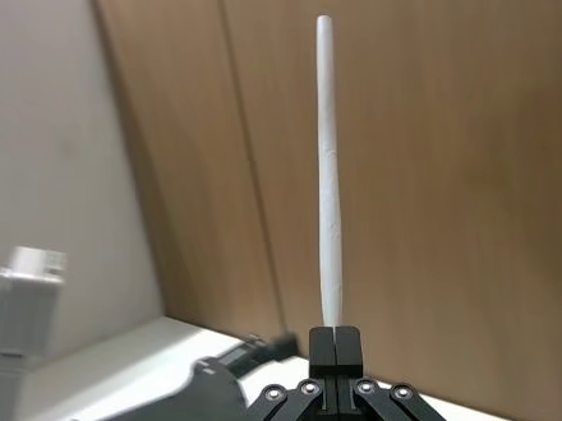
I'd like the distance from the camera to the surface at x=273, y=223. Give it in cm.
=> 68.6 centimetres
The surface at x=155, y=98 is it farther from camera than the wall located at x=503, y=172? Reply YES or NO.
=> YES
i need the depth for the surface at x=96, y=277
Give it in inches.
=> 36.1 inches
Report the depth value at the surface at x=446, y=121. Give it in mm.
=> 456 millimetres
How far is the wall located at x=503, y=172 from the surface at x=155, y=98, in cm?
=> 58.7 centimetres
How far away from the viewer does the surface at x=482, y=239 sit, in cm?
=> 45.8 centimetres
